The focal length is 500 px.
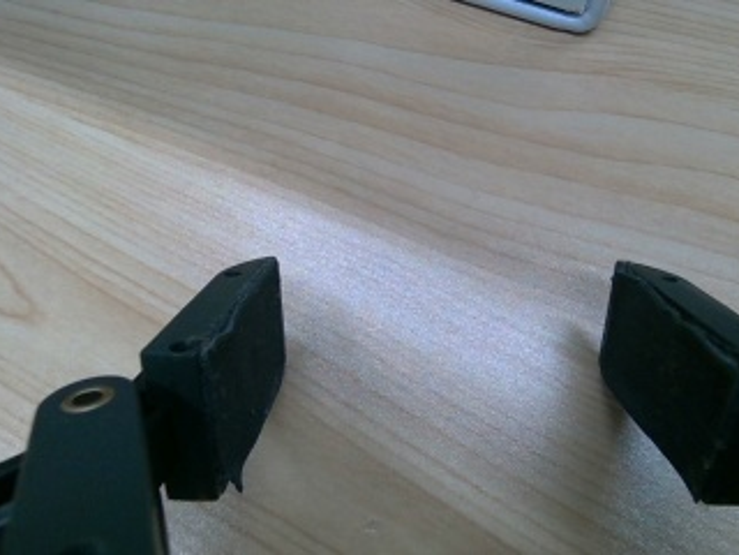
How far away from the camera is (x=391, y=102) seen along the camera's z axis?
142mm

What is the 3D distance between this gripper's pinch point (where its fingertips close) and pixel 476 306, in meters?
0.008

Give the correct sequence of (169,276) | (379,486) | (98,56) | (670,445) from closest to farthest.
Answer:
(670,445), (379,486), (169,276), (98,56)

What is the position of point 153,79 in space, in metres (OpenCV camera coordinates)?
(-0.063, -0.058, 0.151)

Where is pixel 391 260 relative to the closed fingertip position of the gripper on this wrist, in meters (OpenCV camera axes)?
(-0.011, -0.011, 0.006)

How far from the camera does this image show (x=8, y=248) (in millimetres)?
126

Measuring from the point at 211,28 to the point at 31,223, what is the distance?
79 millimetres

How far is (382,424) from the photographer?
0.100 metres

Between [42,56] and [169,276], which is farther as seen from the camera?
[42,56]

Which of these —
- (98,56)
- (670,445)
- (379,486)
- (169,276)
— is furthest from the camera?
(98,56)

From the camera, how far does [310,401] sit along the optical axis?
10.4 cm

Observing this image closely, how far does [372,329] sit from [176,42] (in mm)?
114

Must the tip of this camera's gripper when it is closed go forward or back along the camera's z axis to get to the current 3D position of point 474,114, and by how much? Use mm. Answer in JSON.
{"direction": "forward", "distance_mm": 27}

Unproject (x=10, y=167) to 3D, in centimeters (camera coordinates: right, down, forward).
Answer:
(-9.4, -2.9, 13.8)

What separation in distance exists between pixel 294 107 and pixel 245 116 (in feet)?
0.045

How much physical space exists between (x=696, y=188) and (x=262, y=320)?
0.112 metres

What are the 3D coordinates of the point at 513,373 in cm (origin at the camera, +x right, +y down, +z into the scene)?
(3.0, 2.0, 10.3)

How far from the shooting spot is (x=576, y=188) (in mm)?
125

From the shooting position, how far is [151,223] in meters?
0.127

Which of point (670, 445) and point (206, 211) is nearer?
point (670, 445)

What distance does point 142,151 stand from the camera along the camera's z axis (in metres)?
0.138

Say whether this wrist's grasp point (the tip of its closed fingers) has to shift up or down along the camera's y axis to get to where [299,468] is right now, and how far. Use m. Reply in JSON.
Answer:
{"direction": "down", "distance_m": 0.030}

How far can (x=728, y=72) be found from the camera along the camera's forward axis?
14.1 centimetres

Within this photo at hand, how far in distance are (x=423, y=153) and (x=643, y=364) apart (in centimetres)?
7.8

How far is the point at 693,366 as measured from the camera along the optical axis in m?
0.064

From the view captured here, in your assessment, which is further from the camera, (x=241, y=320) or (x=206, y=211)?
(x=206, y=211)
